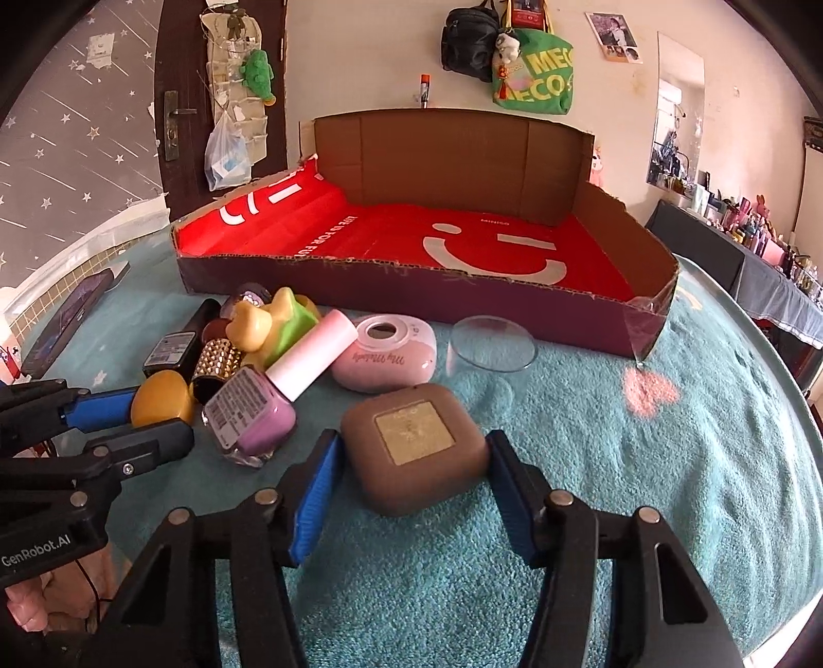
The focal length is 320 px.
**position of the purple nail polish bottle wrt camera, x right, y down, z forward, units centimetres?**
(-5.5, 1.5, 11.0)

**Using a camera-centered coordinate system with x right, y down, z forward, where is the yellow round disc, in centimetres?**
(-11.6, 1.8, 11.0)

